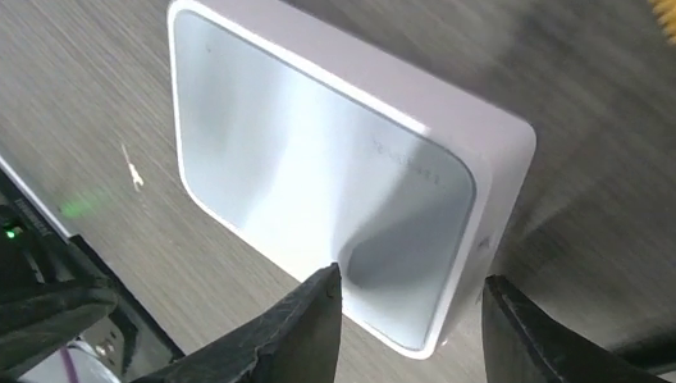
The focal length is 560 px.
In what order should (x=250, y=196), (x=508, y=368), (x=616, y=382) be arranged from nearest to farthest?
(x=616, y=382) → (x=508, y=368) → (x=250, y=196)

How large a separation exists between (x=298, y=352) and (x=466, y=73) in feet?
0.24

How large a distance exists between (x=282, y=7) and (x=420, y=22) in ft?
0.14

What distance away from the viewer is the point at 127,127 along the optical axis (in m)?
0.25

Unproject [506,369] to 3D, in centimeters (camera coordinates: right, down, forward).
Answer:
(3.1, 3.3, 9.8)

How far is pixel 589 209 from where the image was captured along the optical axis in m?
0.12

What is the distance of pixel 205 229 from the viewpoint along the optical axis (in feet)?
0.80

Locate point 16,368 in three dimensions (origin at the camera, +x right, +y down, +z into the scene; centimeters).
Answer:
(-6.9, 3.9, 12.9)

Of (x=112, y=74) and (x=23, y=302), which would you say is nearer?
(x=23, y=302)

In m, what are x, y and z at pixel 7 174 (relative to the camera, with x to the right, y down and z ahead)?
(-0.212, -0.010, 0.391)

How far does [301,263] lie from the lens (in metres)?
0.16

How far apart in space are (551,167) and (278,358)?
0.242 feet

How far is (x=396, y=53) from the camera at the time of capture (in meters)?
0.14

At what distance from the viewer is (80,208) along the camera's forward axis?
1.087ft

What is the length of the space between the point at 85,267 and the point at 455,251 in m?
0.30

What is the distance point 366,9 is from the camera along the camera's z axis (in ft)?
0.46

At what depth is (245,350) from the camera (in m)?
0.09

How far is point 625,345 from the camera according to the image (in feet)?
0.41

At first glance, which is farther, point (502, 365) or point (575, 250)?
point (575, 250)

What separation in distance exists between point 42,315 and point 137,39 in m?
0.13

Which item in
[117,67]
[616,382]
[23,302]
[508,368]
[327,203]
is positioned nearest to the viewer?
[616,382]

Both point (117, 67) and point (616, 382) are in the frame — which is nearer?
point (616, 382)

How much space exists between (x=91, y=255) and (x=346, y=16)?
0.27 m
